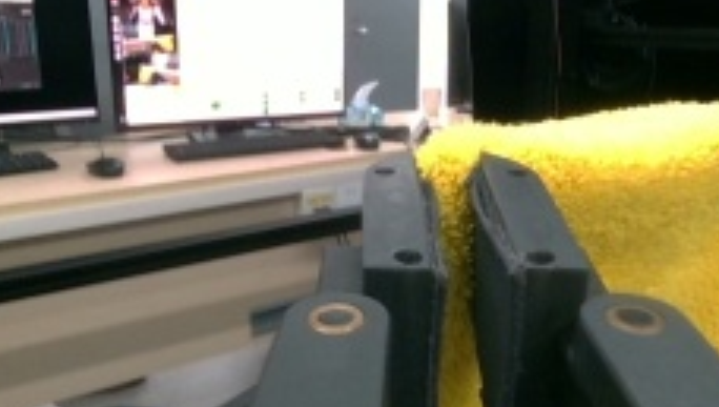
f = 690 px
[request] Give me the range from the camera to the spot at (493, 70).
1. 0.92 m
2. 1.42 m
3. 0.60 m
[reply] 2
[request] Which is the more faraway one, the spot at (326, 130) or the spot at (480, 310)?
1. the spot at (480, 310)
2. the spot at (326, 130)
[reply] 2
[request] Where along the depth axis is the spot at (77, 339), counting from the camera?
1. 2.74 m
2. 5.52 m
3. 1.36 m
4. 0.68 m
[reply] 3
